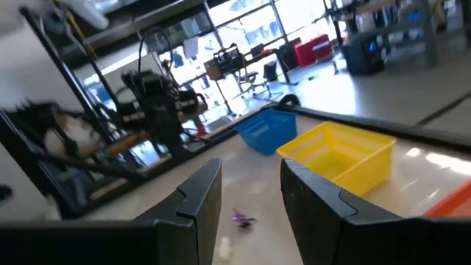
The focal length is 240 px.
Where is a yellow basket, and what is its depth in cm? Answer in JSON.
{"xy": [346, 152], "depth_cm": 40.5}
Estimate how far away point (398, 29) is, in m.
2.970
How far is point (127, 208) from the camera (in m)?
0.644
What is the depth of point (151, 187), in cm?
71.9
